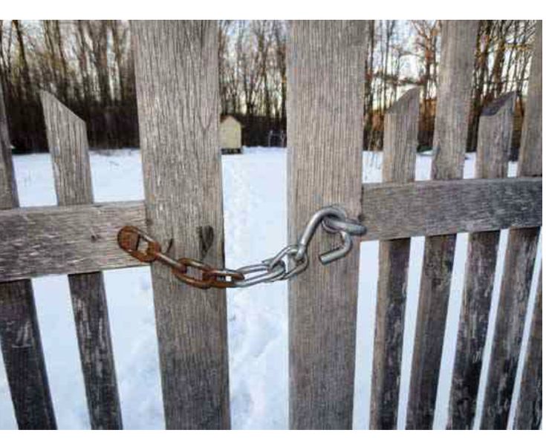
At what distance from the camera does the metal chain at (251, 272) appear (millimetres)?
Answer:
586
